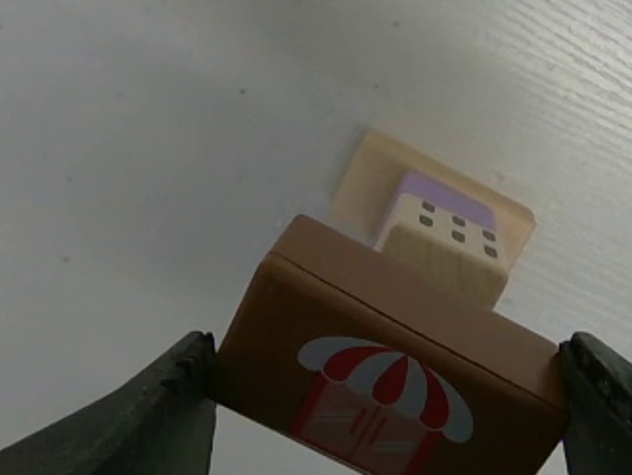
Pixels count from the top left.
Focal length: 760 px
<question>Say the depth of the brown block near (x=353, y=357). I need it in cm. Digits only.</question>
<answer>12.9</answer>
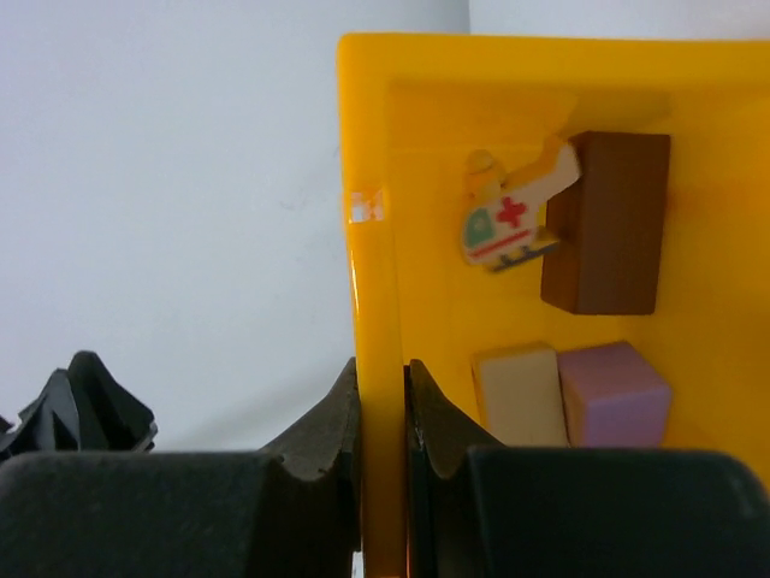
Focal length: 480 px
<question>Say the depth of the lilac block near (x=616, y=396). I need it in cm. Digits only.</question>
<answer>17.0</answer>
